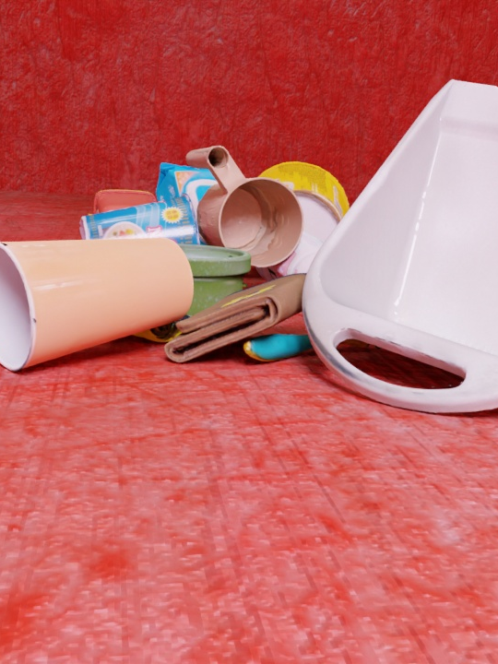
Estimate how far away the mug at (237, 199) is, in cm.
82.7
